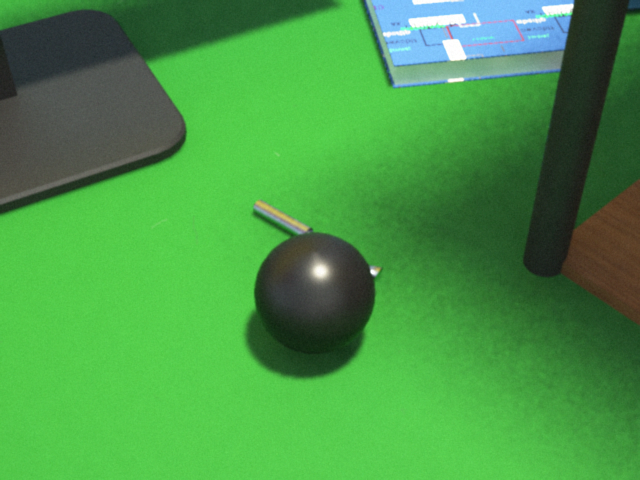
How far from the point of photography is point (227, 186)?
55.0 centimetres

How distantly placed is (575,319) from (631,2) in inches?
11.29

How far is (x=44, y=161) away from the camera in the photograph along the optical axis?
21.71 inches

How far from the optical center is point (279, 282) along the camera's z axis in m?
0.431

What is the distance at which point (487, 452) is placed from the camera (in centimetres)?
42.5

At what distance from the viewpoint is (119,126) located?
0.573m

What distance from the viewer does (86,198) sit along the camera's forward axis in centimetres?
54.4

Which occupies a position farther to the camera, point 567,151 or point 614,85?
point 614,85

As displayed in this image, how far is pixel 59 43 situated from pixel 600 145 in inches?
13.76

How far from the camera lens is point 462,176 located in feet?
1.816

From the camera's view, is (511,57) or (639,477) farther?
(511,57)

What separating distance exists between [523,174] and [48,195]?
10.55 inches

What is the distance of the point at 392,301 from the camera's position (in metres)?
0.487

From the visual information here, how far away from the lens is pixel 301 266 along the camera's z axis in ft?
1.408

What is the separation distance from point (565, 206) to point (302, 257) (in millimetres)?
131

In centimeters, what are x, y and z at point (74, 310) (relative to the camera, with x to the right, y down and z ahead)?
(-12.3, 3.5, 48.5)

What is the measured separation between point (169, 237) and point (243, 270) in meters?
0.048

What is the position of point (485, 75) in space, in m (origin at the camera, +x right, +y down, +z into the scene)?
(0.106, -0.105, 0.620)

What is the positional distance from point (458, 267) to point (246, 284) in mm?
110

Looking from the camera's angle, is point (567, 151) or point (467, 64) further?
point (467, 64)

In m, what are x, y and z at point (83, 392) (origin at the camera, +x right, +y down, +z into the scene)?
(-0.110, 0.071, 0.450)
